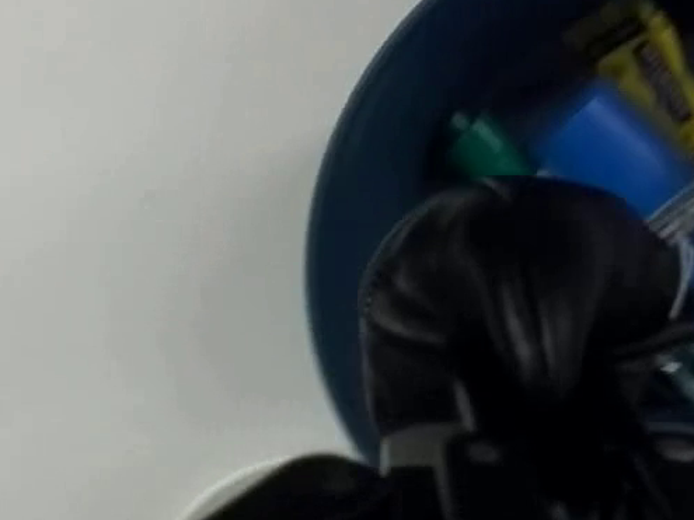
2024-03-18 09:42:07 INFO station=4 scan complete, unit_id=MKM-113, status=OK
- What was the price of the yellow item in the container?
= The price of the yellow item cannot be determined from the photo.
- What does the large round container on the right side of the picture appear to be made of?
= It appears to be made of plastic.
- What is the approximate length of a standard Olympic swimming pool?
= Approximately 50 metres
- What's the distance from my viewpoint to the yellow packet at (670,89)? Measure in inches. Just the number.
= 11.1
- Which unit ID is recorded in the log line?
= The recorded unit ID is MKM-113.
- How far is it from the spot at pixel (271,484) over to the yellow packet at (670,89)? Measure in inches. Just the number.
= 7.9
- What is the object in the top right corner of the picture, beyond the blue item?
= A yellow packet with dark markings
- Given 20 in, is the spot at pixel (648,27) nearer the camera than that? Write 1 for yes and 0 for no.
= 1
